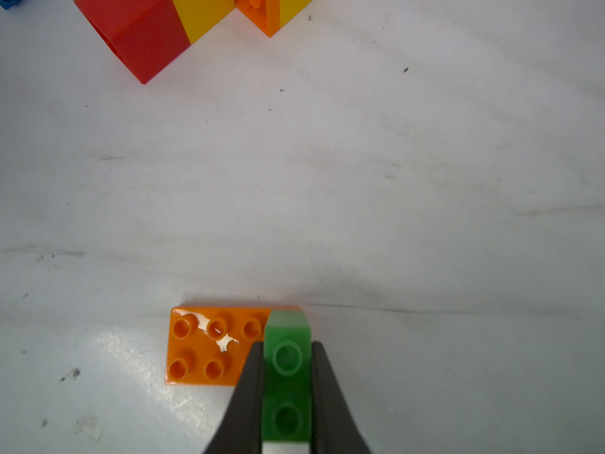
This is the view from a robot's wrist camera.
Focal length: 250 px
Find the depth of point (202, 307).
a. 119 mm
b. 258 mm
Answer: a
Find the depth of point (230, 364).
a. 114 mm
b. 378 mm
c. 208 mm
Answer: a
Find the depth of point (522, 338).
a. 63 mm
b. 136 mm
Answer: b
Find the depth of point (540, 23).
a. 114 mm
b. 77 mm
c. 168 mm
d. 249 mm
Answer: c
Find the depth of point (127, 140).
a. 307 mm
b. 139 mm
c. 93 mm
d. 206 mm
Answer: b
